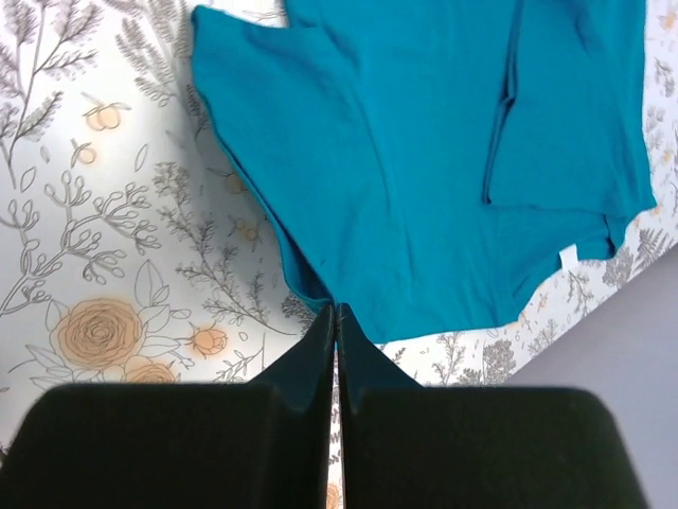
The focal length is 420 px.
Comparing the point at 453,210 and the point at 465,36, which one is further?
the point at 453,210

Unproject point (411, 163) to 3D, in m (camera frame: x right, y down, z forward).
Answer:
(0.049, -0.064, 0.281)

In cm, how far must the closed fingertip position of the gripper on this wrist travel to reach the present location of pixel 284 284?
11.5

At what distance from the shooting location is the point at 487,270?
0.348 metres

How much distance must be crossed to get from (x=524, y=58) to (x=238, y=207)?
236 millimetres

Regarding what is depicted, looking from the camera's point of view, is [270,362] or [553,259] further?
[553,259]

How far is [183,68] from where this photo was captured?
201 millimetres

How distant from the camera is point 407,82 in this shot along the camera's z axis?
262 millimetres

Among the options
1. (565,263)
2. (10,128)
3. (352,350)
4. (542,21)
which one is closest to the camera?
(352,350)

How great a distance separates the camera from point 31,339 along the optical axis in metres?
0.198

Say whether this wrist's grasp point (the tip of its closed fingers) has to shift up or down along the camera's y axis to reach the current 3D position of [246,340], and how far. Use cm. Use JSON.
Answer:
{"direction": "down", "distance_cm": 3.1}

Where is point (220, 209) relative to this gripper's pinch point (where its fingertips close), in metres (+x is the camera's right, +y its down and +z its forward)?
(-0.063, -0.046, 0.078)

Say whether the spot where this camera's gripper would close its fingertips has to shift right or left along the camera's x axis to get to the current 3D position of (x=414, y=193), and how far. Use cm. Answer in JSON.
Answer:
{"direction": "right", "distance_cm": 5.4}

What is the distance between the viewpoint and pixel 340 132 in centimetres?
24.7

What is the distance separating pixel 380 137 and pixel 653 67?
1.068 feet

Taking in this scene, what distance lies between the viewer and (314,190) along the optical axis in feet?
0.804

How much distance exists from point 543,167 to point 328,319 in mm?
296

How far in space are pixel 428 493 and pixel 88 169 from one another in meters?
0.213

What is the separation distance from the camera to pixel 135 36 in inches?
7.38

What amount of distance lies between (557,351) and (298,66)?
0.400 metres

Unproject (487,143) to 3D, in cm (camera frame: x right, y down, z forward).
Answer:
(11.1, -8.6, 31.0)

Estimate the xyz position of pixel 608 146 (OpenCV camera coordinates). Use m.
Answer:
(0.249, -0.104, 0.380)

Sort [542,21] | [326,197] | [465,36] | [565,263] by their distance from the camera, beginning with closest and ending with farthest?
[326,197]
[465,36]
[542,21]
[565,263]

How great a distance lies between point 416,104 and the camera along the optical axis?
0.886 ft

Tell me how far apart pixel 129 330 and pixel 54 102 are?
11.4 cm

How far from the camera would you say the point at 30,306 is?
7.64 inches

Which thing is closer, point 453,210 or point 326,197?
point 326,197
